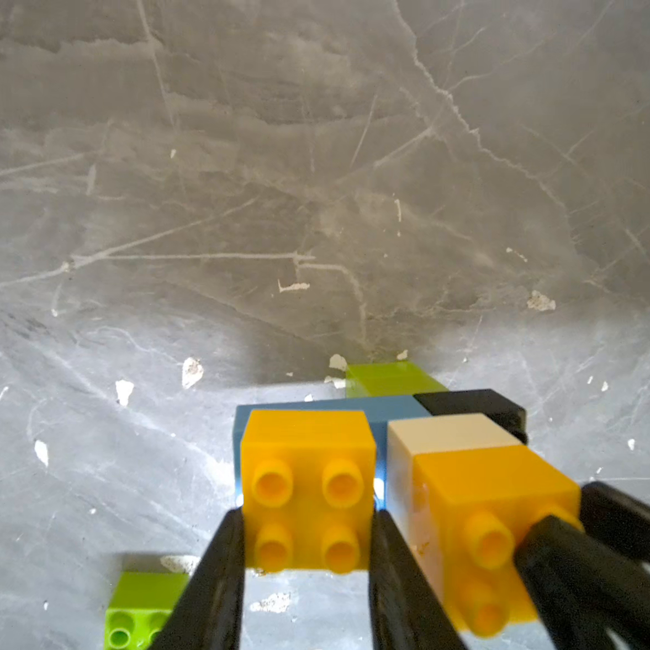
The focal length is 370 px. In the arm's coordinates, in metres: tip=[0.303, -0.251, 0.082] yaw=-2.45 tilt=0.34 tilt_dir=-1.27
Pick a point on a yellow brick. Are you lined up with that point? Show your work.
Yellow brick: pixel (306, 452)
Spot straight below the gripper: (300, 531)
Error right in the picture ≈ 0.001 m
Error up in the picture ≈ 0.024 m
Picture right, in the arm's axes = (cos(yaw), sin(yaw)) = (cos(-2.45), sin(-2.45)) = (-0.770, -0.638)
Picture up, in the arm's axes = (-sin(yaw), cos(yaw)) = (0.638, -0.770)
Move = error right * picture right + error up * picture up = 0.001 * (-0.770, -0.638) + 0.024 * (0.638, -0.770) = (0.015, -0.019) m
New position = tip + move = (0.303, -0.251) + (0.015, -0.019) = (0.318, -0.270) m
Length of the move = sqrt(0.015^2 + (-0.019)^2) = 0.024 m
Lined up (within 0.02 m)? 0.024 >= 0.02, so no
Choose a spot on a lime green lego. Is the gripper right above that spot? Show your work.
Lime green lego: pixel (148, 592)
Spot straight below the gripper: (300, 531)
Error right in the picture ≈ -0.061 m
Error up in the picture ≈ -0.073 m
Picture right, in the arm's axes = (cos(yaw), sin(yaw)) = (cos(-2.45), sin(-2.45)) = (-0.770, -0.638)
Picture up, in the arm's axes = (-sin(yaw), cos(yaw)) = (0.638, -0.770)
Move = error right * picture right + error up * picture up = -0.061 * (-0.770, -0.638) + (-0.073) * (0.638, -0.770) = (0.000, 0.095) m
New position = tip + move = (0.303, -0.251) + (0.000, 0.095) = (0.303, -0.156) m
Length of the move = sqrt(0.000^2 + 0.095^2) = 0.095 m
Lined up (within 0.02 m)? 0.095 >= 0.02, so no
